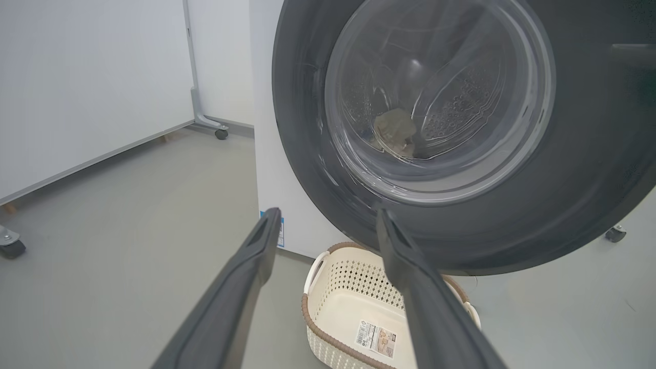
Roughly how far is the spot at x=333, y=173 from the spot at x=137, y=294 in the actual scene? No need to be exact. 55 centimeters.
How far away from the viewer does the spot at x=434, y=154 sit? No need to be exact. 47 centimeters.
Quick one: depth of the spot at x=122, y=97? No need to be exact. 99 centimeters.
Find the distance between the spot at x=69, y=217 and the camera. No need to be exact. 76 centimeters.
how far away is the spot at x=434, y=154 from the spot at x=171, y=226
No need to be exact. 78 centimeters.
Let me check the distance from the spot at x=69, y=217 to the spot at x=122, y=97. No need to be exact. 51 centimeters.
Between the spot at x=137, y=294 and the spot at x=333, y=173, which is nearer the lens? The spot at x=333, y=173.
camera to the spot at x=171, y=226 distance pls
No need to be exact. 78 centimeters.
